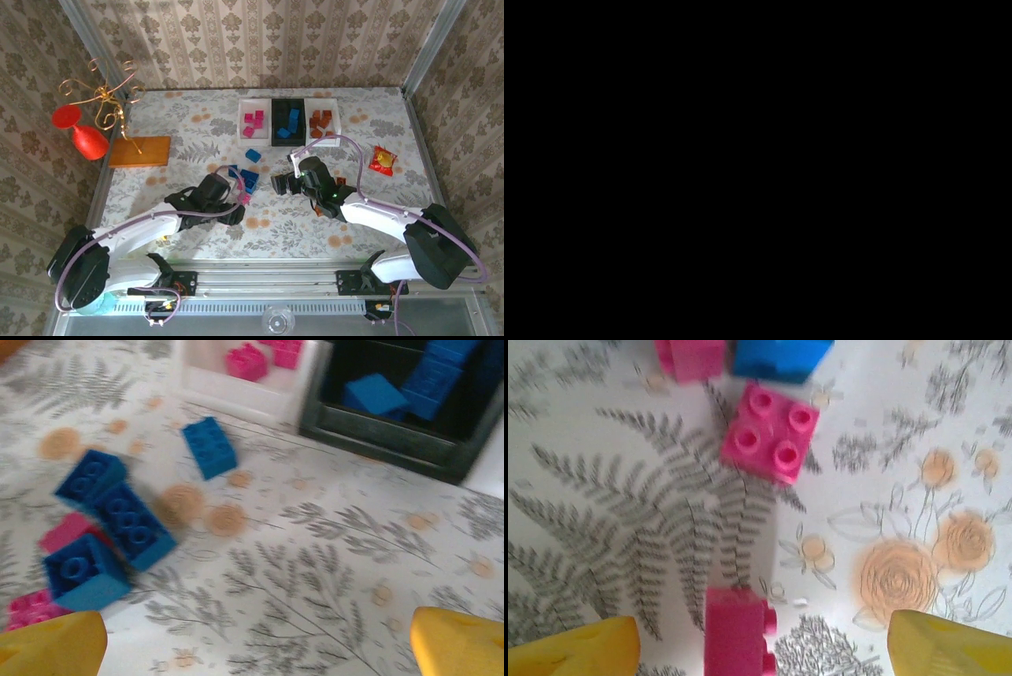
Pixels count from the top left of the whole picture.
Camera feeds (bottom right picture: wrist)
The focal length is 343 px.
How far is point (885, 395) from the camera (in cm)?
16.2
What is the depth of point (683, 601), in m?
0.141
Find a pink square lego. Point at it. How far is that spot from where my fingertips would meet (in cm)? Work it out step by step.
Where the fingertips would meet: at (763, 630), depth ≈ 9.4 cm
Pink square lego: at (769, 433), depth ≈ 13.1 cm
Ahead = object depth - fingertip depth = 13.1 - 9.4 = 3.7 cm
Right of the fingertips ≈ 0.3 cm
Down from the fingertips ≈ -6.2 cm
Distance = sqrt(ahead^2 + right^2 + down^2) = sqrt(3.7^2 + 0.3^2 + (-6.2)^2) = 7.2 cm
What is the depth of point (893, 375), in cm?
16.3
